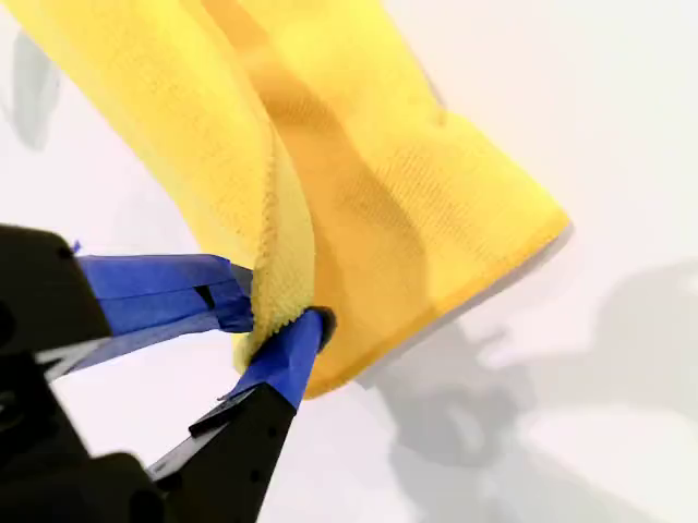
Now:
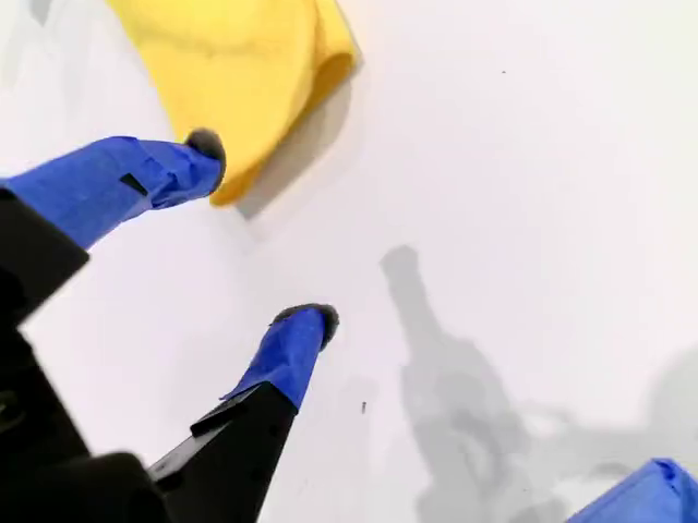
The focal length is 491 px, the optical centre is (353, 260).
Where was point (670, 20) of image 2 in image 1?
out of view
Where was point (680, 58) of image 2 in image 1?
out of view
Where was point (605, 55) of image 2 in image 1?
out of view
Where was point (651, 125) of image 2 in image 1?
out of view
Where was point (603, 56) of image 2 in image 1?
out of view
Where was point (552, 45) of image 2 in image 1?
out of view
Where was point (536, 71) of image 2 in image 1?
out of view
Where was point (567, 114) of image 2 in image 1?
out of view
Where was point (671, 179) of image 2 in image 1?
out of view
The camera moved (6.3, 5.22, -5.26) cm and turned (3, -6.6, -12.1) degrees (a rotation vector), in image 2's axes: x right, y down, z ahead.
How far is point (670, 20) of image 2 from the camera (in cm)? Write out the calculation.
Same point in image 1: out of view, so can't triangulate
Depth by eye ≈ 14.4 cm
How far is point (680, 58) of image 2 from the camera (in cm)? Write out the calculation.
Same point in image 1: out of view, so can't triangulate
Depth by eye ≈ 14.6 cm
